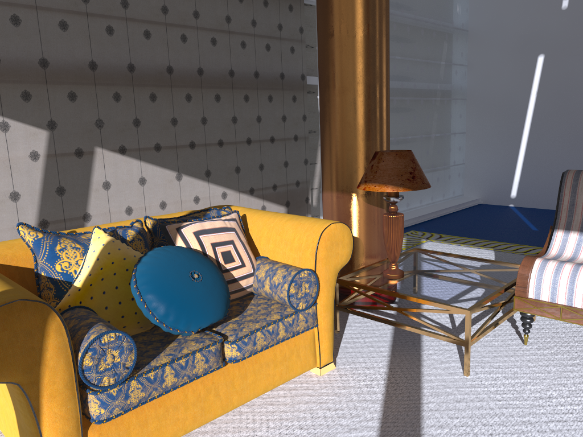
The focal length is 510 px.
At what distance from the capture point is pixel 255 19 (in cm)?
485

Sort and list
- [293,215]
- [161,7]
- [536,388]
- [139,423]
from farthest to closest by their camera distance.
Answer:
[161,7] > [293,215] > [536,388] > [139,423]

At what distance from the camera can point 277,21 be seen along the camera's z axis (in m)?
5.05

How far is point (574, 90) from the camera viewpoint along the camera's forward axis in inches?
266

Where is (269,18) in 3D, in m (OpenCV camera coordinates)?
(-0.33, -2.02, 4.97)

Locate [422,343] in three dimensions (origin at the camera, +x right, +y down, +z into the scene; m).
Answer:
(0.72, 0.72, 3.04)

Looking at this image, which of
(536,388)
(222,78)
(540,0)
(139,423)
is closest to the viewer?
(139,423)

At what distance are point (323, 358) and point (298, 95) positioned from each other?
3.41 metres

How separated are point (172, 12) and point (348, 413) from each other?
11.4ft

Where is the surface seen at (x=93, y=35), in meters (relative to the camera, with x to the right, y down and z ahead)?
(-1.56, -1.40, 3.76)

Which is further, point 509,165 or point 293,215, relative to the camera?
point 509,165

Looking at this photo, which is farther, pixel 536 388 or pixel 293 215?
pixel 293 215

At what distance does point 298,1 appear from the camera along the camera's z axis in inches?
206

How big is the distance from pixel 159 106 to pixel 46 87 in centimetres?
89

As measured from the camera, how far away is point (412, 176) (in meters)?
2.90

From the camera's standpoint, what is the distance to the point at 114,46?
153 inches

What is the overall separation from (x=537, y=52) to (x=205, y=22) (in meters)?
4.87

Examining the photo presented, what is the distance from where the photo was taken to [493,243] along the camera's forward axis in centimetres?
539

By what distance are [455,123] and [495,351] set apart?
17.7 ft

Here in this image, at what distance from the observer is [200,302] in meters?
2.15

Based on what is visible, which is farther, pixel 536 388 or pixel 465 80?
pixel 465 80

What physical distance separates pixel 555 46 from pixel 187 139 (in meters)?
5.30

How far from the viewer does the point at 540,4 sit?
22.5ft
